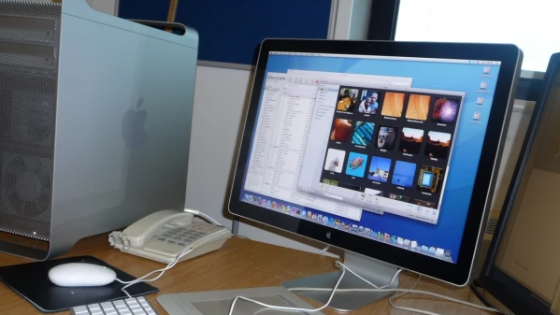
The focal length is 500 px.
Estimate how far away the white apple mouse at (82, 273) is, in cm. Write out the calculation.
Opposite edges: (48, 274), (116, 274)
Real size across the line of sight ≈ 10.2 cm
Apparent size = 116 - 48 = 68 px
Depth = focal length · real size / apparent size = 500 · 10.2 / 68 = 75.0 cm
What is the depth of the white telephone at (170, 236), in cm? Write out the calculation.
Opposite edges: (108, 236), (230, 236)
Real size across the line of sight ≈ 24.1 cm
Apparent size = 230 - 108 = 122 px
Depth = focal length · real size / apparent size = 500 · 24.1 / 122 = 98.8 cm
